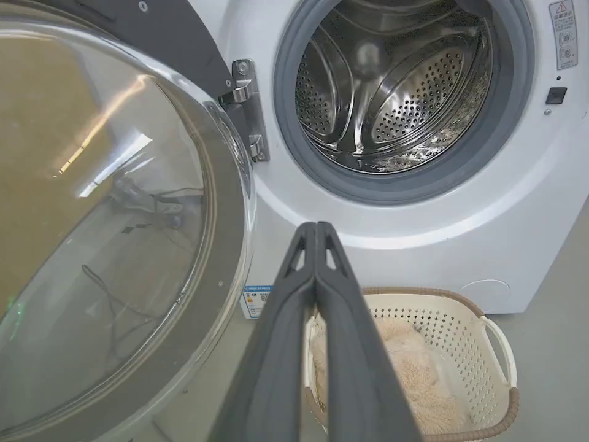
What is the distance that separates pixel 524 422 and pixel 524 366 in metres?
0.107

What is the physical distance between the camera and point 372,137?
80.2cm

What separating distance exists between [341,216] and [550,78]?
1.134 ft

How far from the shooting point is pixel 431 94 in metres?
0.654

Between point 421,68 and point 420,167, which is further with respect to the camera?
point 421,68

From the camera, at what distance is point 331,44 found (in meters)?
0.676

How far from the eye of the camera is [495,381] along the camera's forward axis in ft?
1.369

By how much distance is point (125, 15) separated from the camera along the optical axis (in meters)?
0.229

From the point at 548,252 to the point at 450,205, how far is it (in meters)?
0.212

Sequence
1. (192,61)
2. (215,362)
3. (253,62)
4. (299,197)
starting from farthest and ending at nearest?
1. (215,362)
2. (299,197)
3. (253,62)
4. (192,61)

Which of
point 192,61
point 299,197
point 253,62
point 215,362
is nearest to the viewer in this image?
point 192,61

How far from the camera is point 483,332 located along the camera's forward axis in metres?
0.465

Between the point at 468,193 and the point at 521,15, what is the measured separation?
0.803 feet

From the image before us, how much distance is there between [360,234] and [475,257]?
0.211 meters

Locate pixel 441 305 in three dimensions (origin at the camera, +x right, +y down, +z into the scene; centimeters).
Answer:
(27.0, 15.7, 53.4)

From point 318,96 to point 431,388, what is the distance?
67.1 cm

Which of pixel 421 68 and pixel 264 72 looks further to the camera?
pixel 421 68

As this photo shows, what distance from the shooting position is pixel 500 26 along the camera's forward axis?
32.1 centimetres

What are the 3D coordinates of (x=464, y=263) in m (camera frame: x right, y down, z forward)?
(0.308, 0.078, 0.520)

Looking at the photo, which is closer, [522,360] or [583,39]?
[583,39]

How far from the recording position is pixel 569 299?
63.2 centimetres

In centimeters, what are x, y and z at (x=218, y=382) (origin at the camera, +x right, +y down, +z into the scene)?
(-15.0, 31.8, 60.8)

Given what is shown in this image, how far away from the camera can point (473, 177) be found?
1.439 feet
